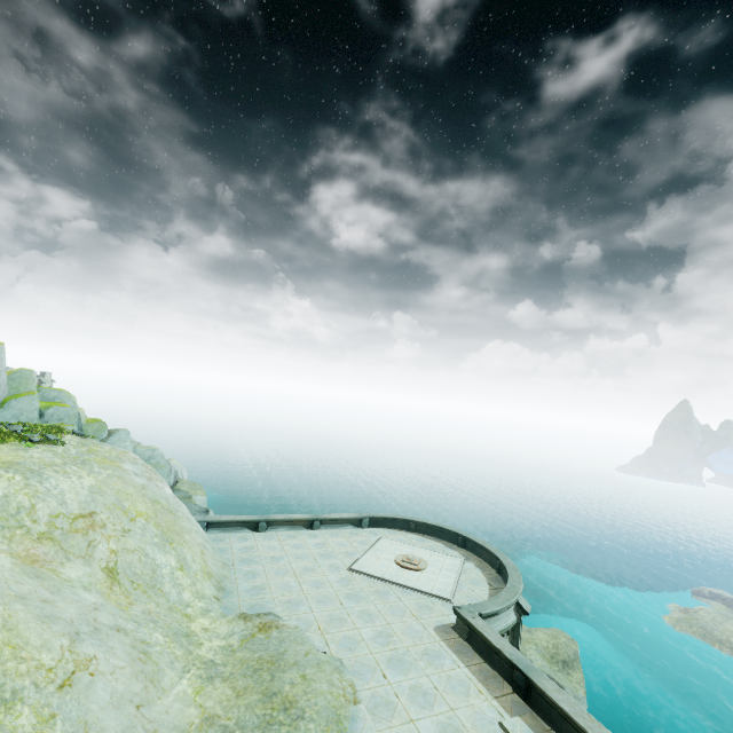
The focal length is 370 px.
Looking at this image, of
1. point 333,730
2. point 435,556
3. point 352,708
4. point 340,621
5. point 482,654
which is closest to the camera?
point 333,730

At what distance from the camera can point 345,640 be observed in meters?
14.4

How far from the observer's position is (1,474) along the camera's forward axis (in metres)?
13.4

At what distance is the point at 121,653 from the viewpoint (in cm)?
1023

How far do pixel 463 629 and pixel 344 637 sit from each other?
5148 mm

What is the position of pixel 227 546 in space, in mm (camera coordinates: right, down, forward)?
(-8098, 10497, 21328)

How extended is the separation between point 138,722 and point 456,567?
17341 millimetres

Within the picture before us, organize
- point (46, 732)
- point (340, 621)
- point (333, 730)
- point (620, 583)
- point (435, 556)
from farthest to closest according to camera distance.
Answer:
point (620, 583), point (435, 556), point (340, 621), point (333, 730), point (46, 732)

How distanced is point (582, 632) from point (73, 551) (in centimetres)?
4317

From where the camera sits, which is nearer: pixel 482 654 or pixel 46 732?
pixel 46 732

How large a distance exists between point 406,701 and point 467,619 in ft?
15.2

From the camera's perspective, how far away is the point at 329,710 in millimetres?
10695

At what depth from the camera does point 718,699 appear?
3127 cm

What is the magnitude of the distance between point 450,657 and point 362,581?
612cm

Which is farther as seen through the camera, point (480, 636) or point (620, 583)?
point (620, 583)

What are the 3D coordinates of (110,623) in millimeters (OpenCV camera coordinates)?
(-7656, 7690, 10961)

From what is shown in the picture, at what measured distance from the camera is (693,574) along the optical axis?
73.3m

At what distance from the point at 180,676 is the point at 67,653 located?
320 cm

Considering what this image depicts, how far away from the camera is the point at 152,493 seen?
730 inches

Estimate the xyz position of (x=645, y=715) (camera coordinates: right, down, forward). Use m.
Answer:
(22.33, 27.92, 29.34)

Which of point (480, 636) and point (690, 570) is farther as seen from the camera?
point (690, 570)

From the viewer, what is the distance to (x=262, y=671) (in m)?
11.8

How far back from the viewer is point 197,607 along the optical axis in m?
14.8
